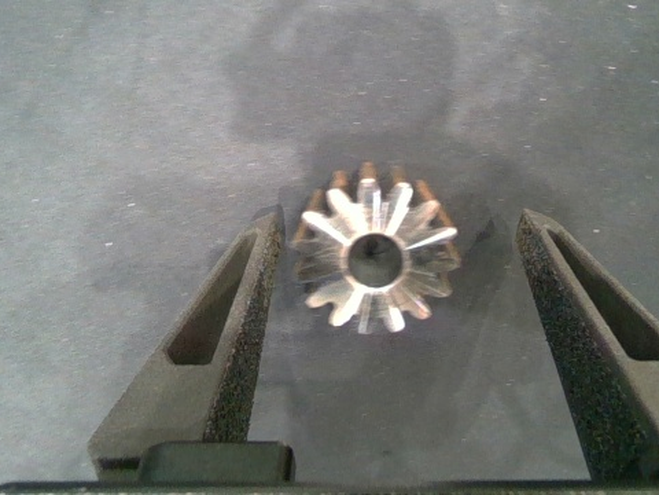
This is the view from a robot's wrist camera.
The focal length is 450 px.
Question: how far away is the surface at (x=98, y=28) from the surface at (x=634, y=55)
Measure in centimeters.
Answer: 14.2 centimeters.

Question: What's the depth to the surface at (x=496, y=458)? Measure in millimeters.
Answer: 162 millimeters.

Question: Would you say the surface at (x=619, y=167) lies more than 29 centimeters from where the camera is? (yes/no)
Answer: No.

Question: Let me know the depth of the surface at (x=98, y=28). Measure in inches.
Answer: 4.8 inches.

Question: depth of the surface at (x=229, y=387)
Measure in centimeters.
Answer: 7.8 centimeters.

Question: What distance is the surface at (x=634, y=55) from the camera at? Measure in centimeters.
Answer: 11.2 centimeters.

